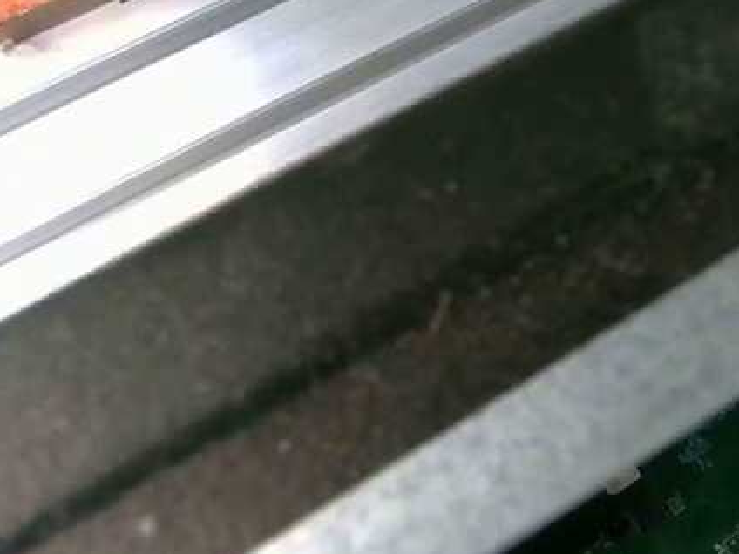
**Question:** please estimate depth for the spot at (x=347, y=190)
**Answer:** 1.2 in.

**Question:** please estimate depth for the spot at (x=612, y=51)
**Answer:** 1.2 in.

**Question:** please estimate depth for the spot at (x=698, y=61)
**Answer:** 1.2 in.

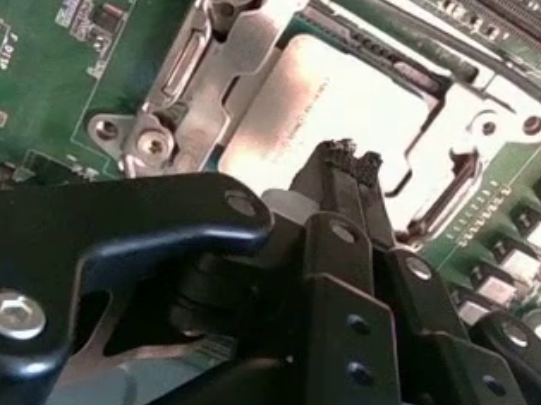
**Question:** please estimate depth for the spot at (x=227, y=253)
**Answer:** 4.2 in.

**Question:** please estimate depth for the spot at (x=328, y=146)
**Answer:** 6.2 in.

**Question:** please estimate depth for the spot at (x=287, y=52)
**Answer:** 6.2 in.

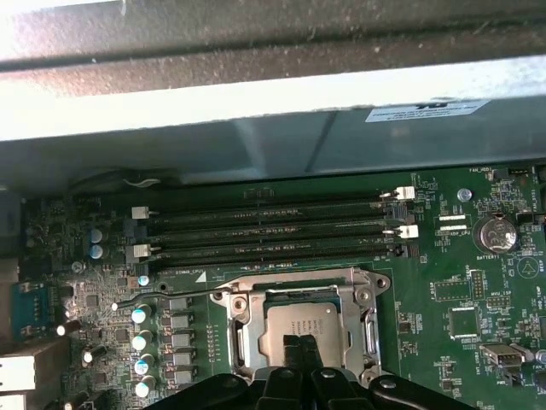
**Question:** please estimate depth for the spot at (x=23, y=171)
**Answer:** 5.4 in.

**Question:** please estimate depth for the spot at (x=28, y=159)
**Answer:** 4.9 in.

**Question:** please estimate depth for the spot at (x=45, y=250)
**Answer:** 7.8 in.

